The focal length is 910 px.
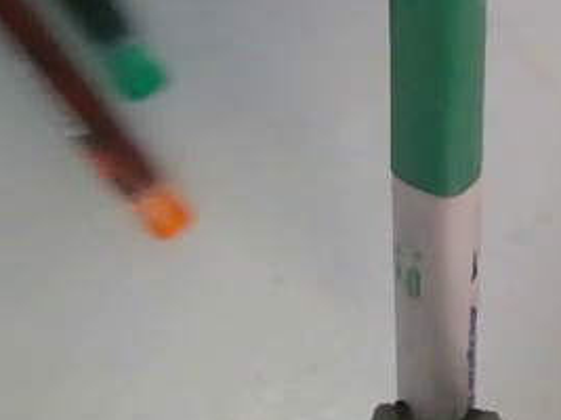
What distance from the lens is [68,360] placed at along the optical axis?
0.198 m

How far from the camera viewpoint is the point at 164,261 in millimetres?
204

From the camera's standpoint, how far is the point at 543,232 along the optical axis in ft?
0.872

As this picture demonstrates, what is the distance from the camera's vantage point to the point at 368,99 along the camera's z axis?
222 mm

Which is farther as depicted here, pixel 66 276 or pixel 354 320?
pixel 354 320

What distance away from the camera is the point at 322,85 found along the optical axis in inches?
8.41

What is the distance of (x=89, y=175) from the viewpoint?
19.1cm

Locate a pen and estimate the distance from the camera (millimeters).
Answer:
(435, 303), 125 millimeters

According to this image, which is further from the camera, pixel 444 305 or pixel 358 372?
pixel 358 372

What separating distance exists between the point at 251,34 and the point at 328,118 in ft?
0.091

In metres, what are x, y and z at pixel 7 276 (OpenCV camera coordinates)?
(-0.052, 0.014, 0.188)

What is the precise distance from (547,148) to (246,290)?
0.101 m

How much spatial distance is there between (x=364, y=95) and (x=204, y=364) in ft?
0.242

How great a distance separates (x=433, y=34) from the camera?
0.352ft

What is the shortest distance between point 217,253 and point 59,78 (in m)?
0.052

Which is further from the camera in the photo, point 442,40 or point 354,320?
point 354,320

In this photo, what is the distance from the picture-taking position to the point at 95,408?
0.204 meters

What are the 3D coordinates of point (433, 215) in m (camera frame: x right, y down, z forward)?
(0.020, 0.001, 0.119)
